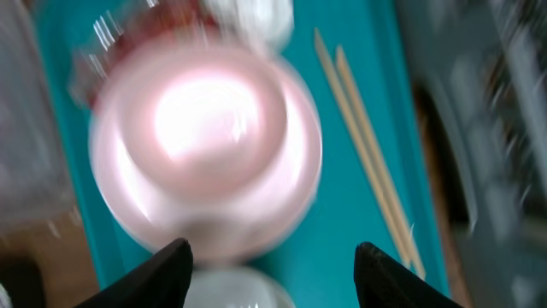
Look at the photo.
Straight-line distance, the surface at <530, 66> to the surface at <271, 21>? Tell me briefly. Around 18.4 cm, point to point.
how far behind the surface at <530, 66>, depth-wise, is the surface at <61, 281>? Tell me briefly. About 5.6 cm.
What's the depth of the surface at <112, 263> in this frame? Tell me briefly. 23.3 cm, roughly.
what is distance of the surface at <109, 36> to the camera
Answer in a sentence. The depth is 23.1 cm.
Estimate the real-world distance between the surface at <61, 281> and the surface at <109, 36>. Tell me briefly. Roughly 21.3 cm in a straight line.
How much distance separates the camera from the surface at <284, 76>? Tell me briefly. About 23.6 cm.
Tell me which of the surface at <271, 21> and the surface at <179, 281> sits nearer to the lens. Answer in a sentence. The surface at <179, 281> is nearer.
Report the point-to-point distance between the surface at <284, 76> and the surface at <112, 263>. Answer in a sentence. The distance is about 21.6 cm.
